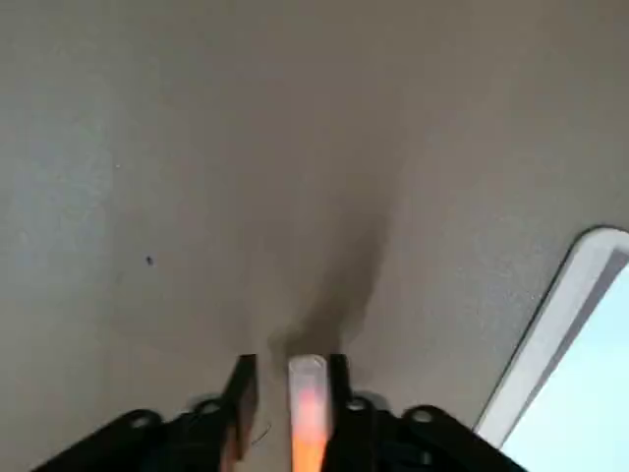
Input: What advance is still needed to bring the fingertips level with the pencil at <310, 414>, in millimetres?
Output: About 9 millimetres along the axis.
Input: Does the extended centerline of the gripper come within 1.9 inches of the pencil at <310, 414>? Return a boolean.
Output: true
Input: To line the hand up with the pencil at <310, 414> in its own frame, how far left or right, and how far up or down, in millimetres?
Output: It's 6 millimetres right and 25 millimetres down in the gripper's frame.
